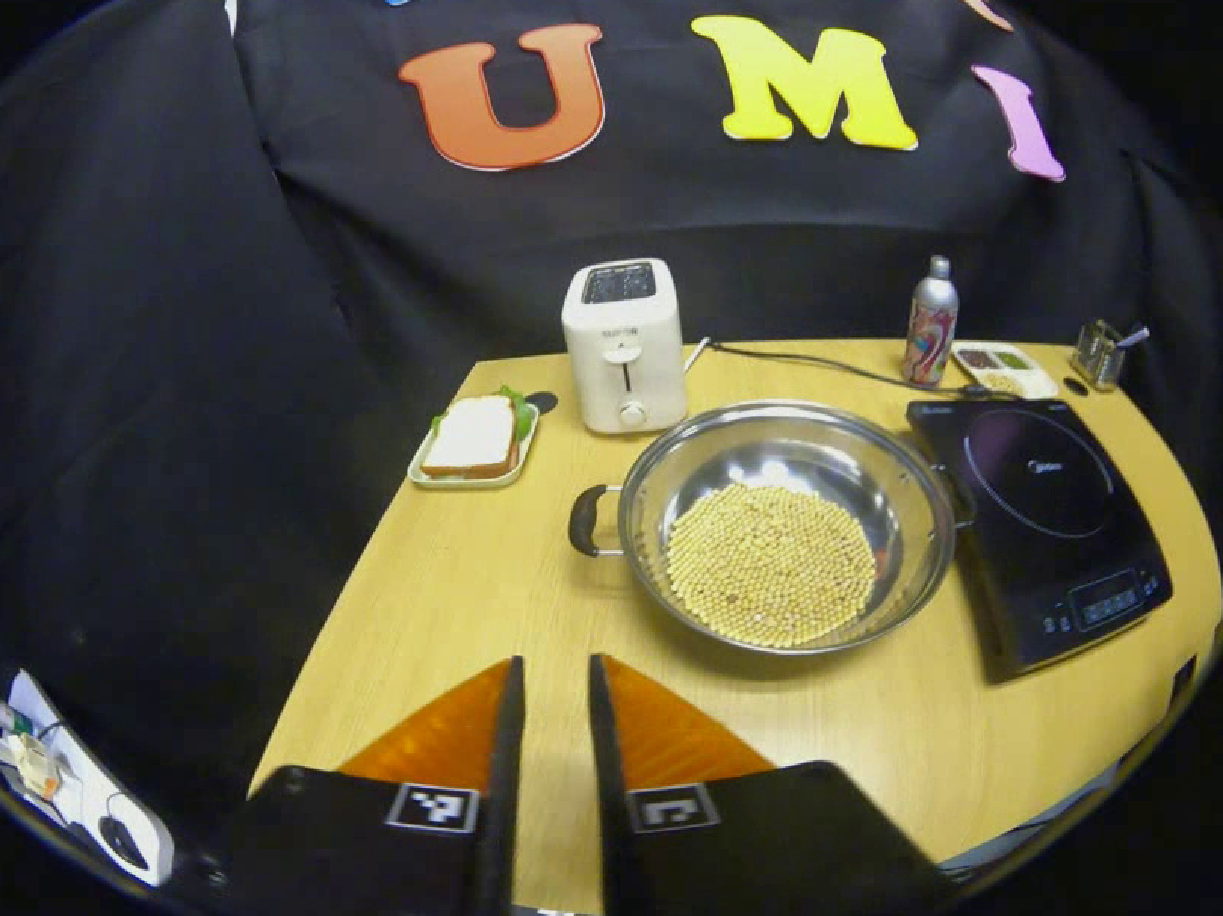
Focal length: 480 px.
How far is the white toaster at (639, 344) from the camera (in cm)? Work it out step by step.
True span ≈ 11.6 cm
Edge pixels: (568, 353), (681, 340)
Apparent span = √((681 − 568)² + (353 − 340)²) = 114 px
Distance from the camera = focal length × true span ÷ apparent span = 480 × 11.6 ÷ 114 = 48.8 cm
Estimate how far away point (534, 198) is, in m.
0.634
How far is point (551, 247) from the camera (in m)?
0.684
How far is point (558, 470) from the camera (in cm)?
52.6
